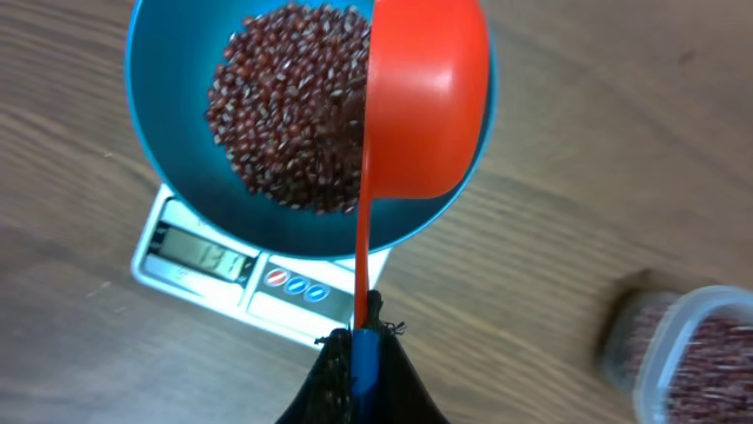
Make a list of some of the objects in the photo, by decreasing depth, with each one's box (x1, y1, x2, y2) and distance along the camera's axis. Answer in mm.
- white kitchen scale: [132, 185, 391, 349]; 247 mm
- clear plastic container: [602, 286, 753, 424]; 240 mm
- blue bowl: [125, 0, 498, 260]; 185 mm

